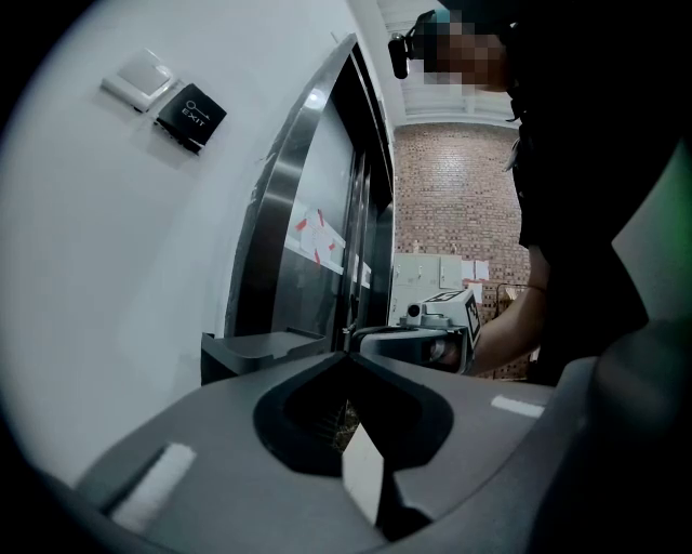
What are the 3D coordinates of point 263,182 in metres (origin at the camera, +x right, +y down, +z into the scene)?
(-0.143, -0.160, 0.240)

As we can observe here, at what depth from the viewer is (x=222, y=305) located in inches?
8.25

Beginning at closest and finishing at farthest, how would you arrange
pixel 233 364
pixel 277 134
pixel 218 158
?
pixel 233 364 < pixel 218 158 < pixel 277 134

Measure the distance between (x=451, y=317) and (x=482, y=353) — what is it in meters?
0.099

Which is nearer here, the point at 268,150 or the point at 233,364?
the point at 233,364

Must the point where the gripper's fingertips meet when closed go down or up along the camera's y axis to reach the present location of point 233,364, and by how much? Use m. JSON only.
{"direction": "down", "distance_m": 0.031}

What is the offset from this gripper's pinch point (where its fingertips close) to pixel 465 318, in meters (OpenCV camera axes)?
(0.132, -0.002, 0.055)

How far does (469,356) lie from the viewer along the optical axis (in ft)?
0.517

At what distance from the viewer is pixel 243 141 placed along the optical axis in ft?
0.718

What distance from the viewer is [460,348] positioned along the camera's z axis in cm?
15.6

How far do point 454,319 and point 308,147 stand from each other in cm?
44.7

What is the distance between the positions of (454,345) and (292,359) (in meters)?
0.193

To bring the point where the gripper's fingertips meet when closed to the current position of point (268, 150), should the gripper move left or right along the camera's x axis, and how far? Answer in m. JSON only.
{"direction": "left", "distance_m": 0.159}

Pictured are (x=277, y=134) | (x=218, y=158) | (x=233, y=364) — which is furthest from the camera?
(x=277, y=134)

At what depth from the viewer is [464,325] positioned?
16.5cm

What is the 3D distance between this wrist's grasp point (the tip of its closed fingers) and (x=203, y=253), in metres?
0.246

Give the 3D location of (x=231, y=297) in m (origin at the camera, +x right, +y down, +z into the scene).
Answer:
(-0.169, 0.032, 0.211)

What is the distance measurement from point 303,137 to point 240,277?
0.334 metres

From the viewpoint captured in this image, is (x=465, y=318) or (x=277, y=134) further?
(x=277, y=134)

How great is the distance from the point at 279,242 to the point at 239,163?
0.163m

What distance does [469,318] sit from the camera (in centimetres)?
16.7

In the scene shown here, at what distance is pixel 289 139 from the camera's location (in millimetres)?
263

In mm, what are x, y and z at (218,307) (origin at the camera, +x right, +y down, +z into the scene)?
(-196, 50, 211)

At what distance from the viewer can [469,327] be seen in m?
0.162

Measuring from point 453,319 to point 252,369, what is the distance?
0.752 feet

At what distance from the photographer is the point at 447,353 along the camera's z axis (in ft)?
0.527
